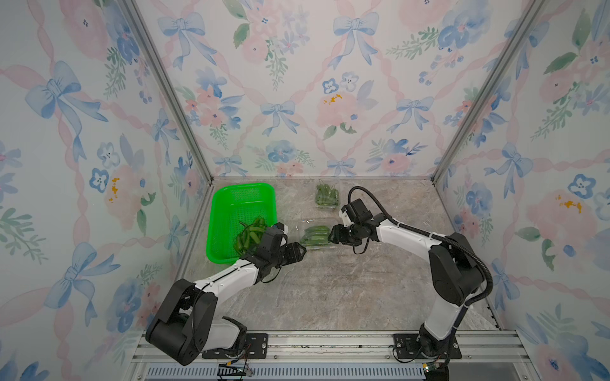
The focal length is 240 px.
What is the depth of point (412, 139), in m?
1.092
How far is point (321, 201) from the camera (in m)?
1.101
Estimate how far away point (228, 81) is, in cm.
88.9
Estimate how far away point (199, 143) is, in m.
1.100
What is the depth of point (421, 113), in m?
0.987
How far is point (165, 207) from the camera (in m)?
0.897
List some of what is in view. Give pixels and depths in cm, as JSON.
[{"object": "far clear pepper container", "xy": [327, 197], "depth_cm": 111.2}]
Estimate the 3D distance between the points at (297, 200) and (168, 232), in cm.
55.2
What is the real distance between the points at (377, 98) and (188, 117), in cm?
78.2
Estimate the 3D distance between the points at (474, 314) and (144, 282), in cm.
112.6
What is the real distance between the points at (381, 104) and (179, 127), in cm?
83.9
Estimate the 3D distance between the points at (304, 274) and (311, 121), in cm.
63.7
